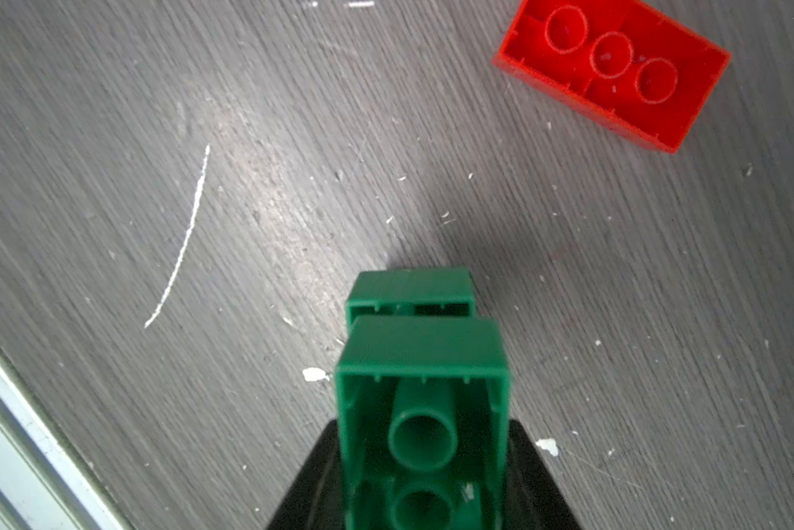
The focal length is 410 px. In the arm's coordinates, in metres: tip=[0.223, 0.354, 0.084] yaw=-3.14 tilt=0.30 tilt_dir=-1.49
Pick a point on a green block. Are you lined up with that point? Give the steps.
Green block: at (422, 369)
Going straight down, the gripper lands at: (436, 439)
Offset right in the picture ≈ -0.002 m
Offset up in the picture ≈ 0.027 m
Picture right, in the arm's axes = (cos(yaw), sin(yaw)) = (cos(-3.14), sin(-3.14)) = (-1.000, -0.002)
Picture up, in the arm's axes = (-sin(yaw), cos(yaw)) = (0.002, -1.000)
Move = offset right · picture right + offset up · picture up = -0.002 · (-1.000, -0.002) + 0.027 · (0.002, -1.000) = (0.002, -0.027) m
New position = tip + move = (0.223, 0.354) + (0.002, -0.027) = (0.225, 0.327) m
Distance to move = √(0.002² + (-0.027)²) = 0.027 m
Lined up (within 0.02 m)? 0.027 ≥ 0.02, so no
